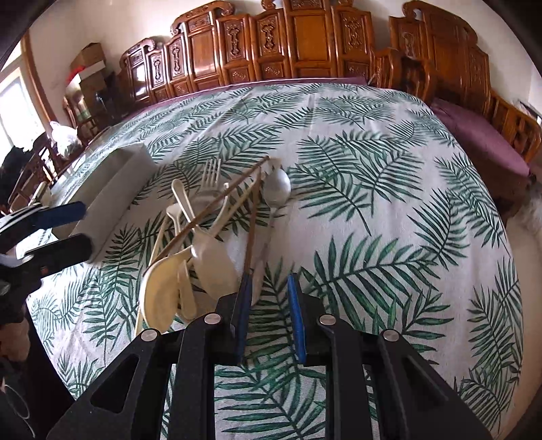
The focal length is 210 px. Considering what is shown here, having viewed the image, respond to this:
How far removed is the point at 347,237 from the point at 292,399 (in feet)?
0.46

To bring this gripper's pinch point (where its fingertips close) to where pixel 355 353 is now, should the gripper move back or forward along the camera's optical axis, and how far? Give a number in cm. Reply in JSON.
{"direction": "back", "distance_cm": 7.0}

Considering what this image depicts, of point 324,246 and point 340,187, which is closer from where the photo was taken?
point 324,246

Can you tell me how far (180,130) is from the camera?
1.345 feet

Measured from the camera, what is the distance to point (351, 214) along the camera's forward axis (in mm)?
193

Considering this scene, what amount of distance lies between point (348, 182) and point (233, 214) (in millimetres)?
131

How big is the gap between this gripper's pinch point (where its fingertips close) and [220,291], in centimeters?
5.4

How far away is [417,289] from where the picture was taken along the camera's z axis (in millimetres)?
135

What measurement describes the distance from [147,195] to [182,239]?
0.14 meters

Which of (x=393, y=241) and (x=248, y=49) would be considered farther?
(x=248, y=49)

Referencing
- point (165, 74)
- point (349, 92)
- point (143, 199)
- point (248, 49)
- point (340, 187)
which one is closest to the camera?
point (340, 187)

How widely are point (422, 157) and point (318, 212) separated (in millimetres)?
199

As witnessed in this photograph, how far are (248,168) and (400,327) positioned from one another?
243 millimetres

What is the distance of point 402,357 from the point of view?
0.172 ft

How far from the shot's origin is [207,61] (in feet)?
3.31

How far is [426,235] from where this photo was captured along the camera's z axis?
162mm

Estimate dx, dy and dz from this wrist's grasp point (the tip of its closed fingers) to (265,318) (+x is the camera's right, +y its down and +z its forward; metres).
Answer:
(-0.004, 0.031, 0.018)

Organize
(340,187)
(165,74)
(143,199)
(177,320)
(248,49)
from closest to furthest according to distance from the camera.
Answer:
1. (177,320)
2. (340,187)
3. (143,199)
4. (248,49)
5. (165,74)

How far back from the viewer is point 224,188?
0.800ft

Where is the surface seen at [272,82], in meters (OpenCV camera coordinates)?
(0.013, -0.792, 0.931)

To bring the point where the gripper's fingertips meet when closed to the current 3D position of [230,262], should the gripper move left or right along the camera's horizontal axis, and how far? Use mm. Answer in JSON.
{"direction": "left", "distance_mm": 34}

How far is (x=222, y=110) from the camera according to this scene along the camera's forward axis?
436 millimetres

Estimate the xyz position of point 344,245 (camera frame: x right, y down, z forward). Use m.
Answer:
(0.065, 0.015, 0.174)

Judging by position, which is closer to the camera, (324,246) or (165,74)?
(324,246)

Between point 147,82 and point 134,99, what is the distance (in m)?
0.25

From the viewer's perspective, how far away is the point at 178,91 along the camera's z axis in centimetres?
120.3

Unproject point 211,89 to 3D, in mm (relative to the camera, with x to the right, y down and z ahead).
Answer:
(-371, -884, 1075)
